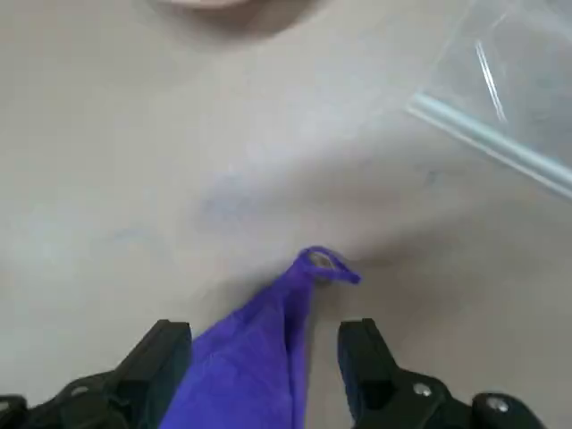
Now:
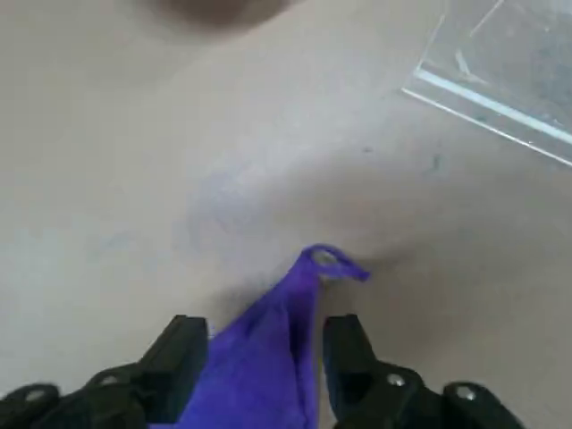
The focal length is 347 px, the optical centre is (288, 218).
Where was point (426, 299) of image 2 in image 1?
[411, 305]
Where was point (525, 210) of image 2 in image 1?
[511, 230]
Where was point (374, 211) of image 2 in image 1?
[370, 220]
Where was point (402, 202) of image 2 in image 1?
[397, 213]
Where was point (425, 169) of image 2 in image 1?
[421, 184]
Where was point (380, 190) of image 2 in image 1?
[376, 201]
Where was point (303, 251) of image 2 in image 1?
[300, 253]
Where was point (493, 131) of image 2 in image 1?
[488, 154]
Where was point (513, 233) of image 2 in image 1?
[498, 250]
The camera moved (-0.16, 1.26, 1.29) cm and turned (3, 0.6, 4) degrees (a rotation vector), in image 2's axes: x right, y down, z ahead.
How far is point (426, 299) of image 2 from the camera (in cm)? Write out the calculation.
Match in image 1: (411, 305)
Lens distortion: small
Without the rotation = (411, 305) rotated by (-3, -0.6, -4) degrees = (415, 315)
Disparity in y = 315 - 299 = 16 px
Pixels from centre = 315 - 218 = 97 px
Depth = (focal length * move down - pixels from centre * move ahead) / disparity = (347 * 1.26 - 97 * 1.29) / 16 = (437.22 - 125.13) / 16 = 312.09 / 16 = 19.5 cm
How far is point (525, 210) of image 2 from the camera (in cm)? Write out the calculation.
Match in image 1: (511, 230)
Lens distortion: small
Without the rotation = (511, 230) rotated by (-3, -0.6, -4) degrees = (507, 233)
Disparity in y = 233 - 210 = 23 px
Pixels from centre = 233 - 218 = 15 px
Depth = (focal length * move down - pixels from centre * move ahead) / disparity = (347 * 1.26 - 15 * 1.29) / 23 = (437.22 - 19.35) / 23 = 417.87 / 23 = 18.2 cm
